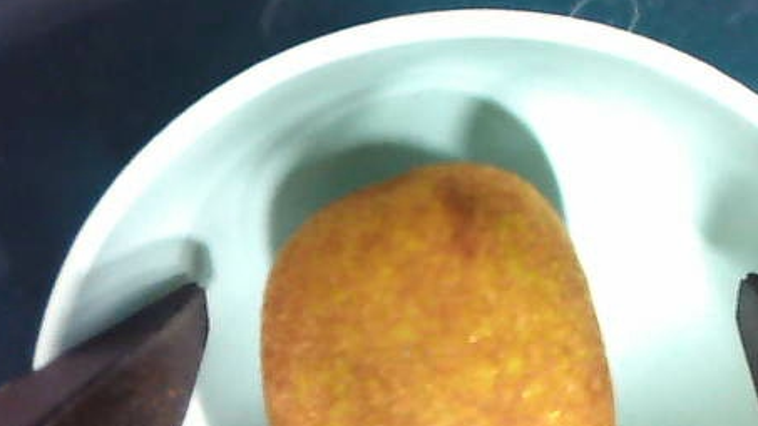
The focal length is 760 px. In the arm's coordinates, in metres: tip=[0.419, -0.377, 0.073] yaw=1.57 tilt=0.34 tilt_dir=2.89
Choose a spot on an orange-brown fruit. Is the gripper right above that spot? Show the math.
Orange-brown fruit: pixel (439, 343)
Going straight down, the gripper lands at: (482, 300)
Gap right in the picture: about -0.008 m
Gap up in the picture: about -0.002 m
Picture right, in the arm's axes = (cos(yaw), sin(yaw)) = (cos(1.57), sin(1.57)) = (0.001, 1.000)
Picture up, in the arm's axes = (-sin(yaw), cos(yaw)) = (-1.000, 0.001)
Move = gap right * picture right + gap up * picture up = -0.008 * (0.001, 1.000) + (-0.002) * (-1.000, 0.001) = (0.002, -0.008) m
New position = tip + move = (0.419, -0.377) + (0.002, -0.008) = (0.421, -0.385) m
Length of the move = sqrt(0.002^2 + (-0.008)^2) = 0.008 m
Lined up (within 0.02 m)? 0.008 < 0.02, so yes
